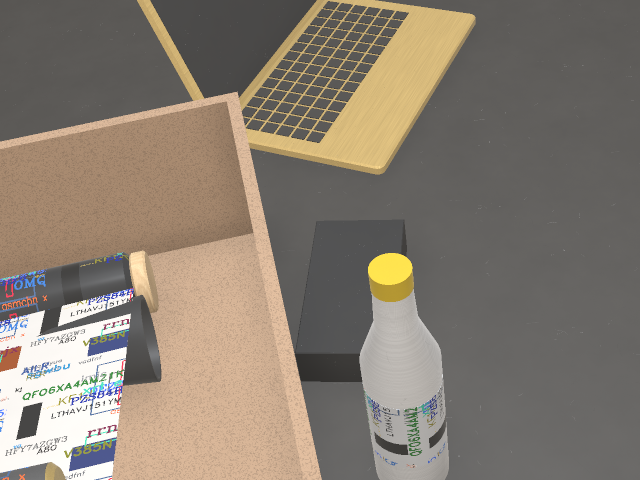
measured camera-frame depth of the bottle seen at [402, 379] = 0.771 m.
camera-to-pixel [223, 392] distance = 0.966 m.
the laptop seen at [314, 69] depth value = 1.286 m.
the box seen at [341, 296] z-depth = 0.981 m.
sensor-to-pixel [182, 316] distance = 1.039 m.
